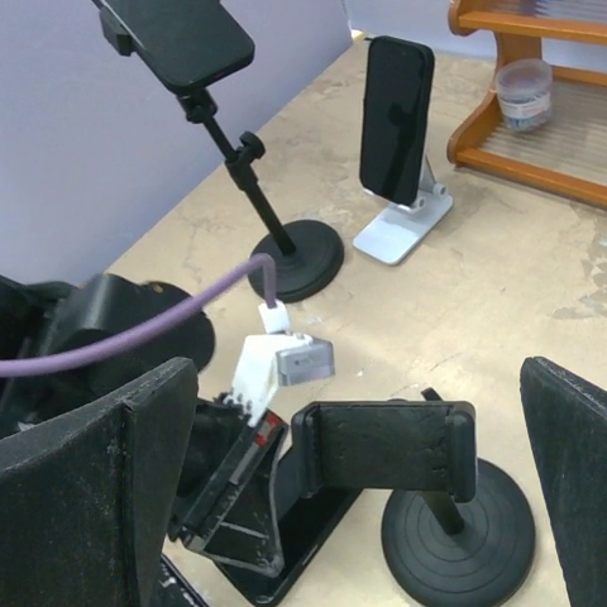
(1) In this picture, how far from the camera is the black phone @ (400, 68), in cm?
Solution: 49.2 centimetres
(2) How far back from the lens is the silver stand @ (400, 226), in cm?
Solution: 59.8 centimetres
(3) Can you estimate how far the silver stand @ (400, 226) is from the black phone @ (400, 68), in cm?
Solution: 16.5 centimetres
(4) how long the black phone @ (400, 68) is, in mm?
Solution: 148 millimetres
